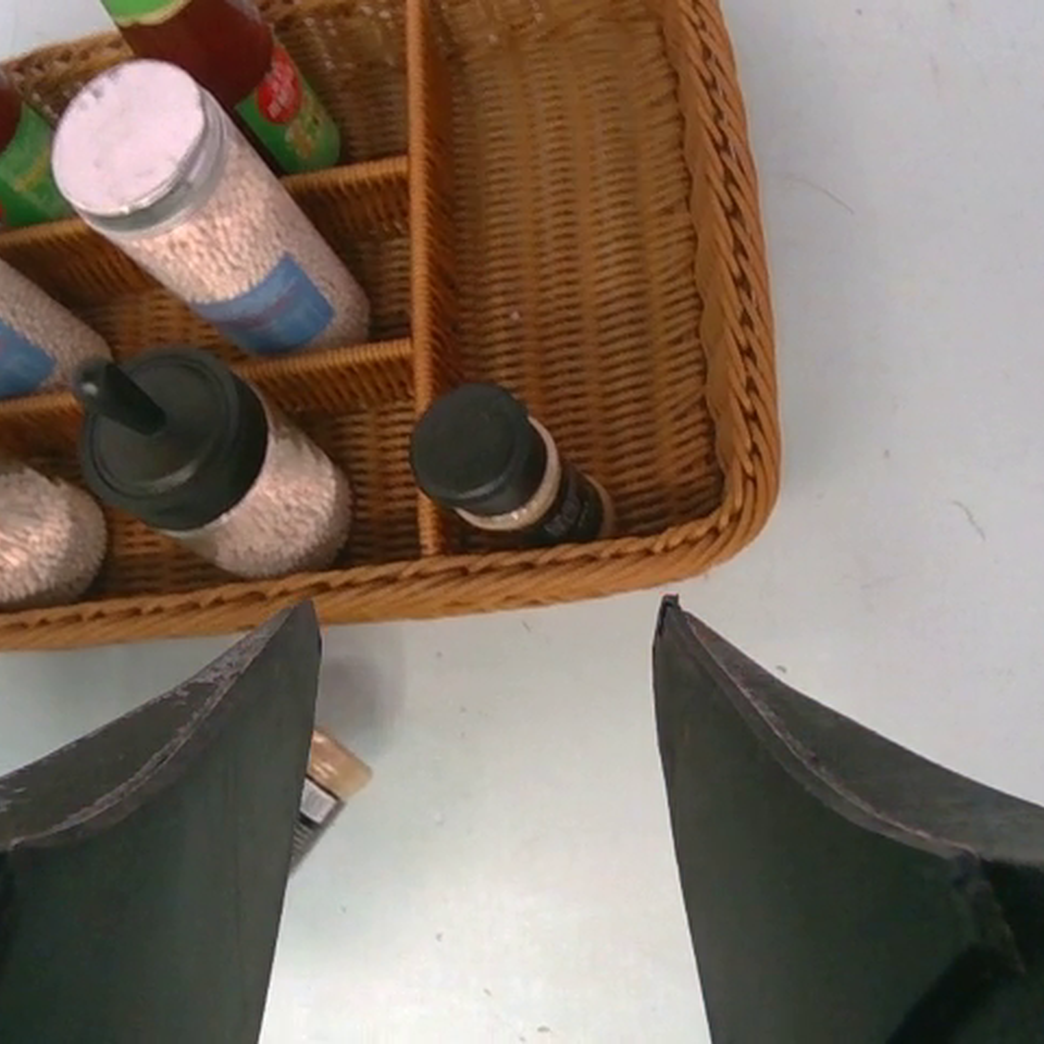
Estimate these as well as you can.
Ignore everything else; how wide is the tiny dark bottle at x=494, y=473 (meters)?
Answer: That'd be about 0.037 m.
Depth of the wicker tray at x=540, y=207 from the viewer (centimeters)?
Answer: The camera is 42.8 cm from the wicker tray at x=540, y=207.
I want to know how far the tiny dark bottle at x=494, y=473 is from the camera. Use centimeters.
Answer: Approximately 28.6 cm.
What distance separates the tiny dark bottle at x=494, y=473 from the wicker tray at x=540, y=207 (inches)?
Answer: Just about 7.6 in.
